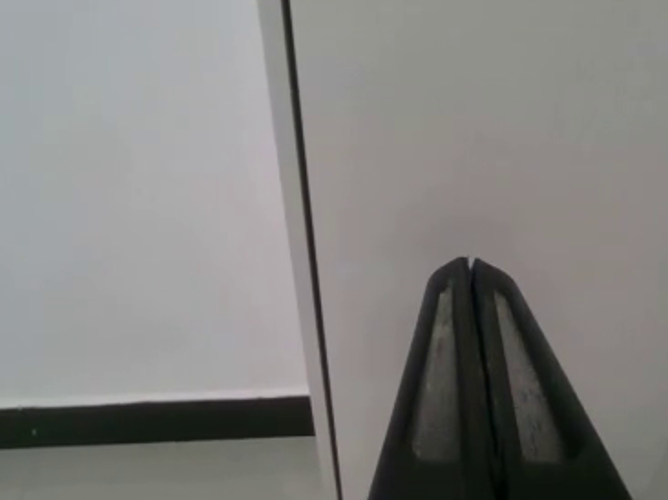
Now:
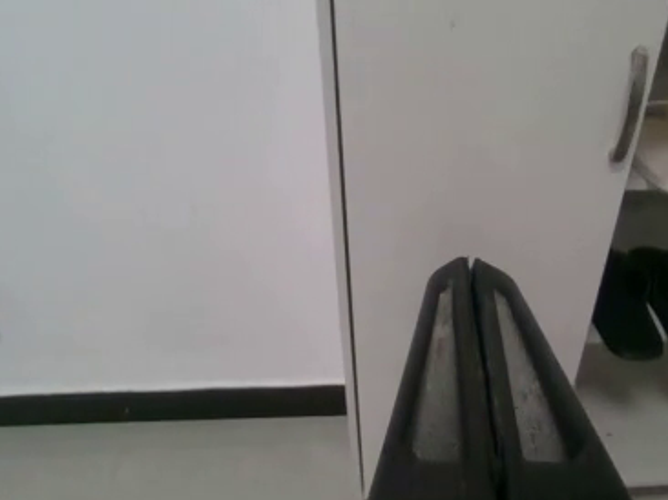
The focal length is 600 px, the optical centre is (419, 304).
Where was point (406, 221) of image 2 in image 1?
[403, 76]
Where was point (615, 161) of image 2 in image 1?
out of view
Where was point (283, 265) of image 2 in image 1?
[232, 227]
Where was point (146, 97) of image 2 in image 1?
out of view
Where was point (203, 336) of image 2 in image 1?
[127, 331]
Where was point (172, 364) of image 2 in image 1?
[89, 369]
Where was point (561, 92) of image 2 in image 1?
out of view
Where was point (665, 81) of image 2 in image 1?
out of view
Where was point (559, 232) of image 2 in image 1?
out of view
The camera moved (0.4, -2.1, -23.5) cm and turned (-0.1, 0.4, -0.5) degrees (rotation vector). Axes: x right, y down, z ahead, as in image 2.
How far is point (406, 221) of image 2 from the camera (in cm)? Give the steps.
Match in image 1: (403, 76)
Lens distortion: small
With the camera's turn undone = (403, 76) rotated by (0.1, -0.4, 0.5) degrees = (401, 75)
Parallax in y = 75 - 221 = -146 px
Pixels from centre = 75 - 304 = -229 px
Depth = (focal length * move down - pixels from centre * move ahead) / parallax = (600 * (-2.1) - (-229) * (-23.5)) / (-146) = (-1260 - 5381.5) / (-146) = -6641.5 / (-146) = 45.5 cm
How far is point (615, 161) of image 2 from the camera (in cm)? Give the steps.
Match in image 1: out of view, so can't triangulate
Estimated depth: about 44.3 cm
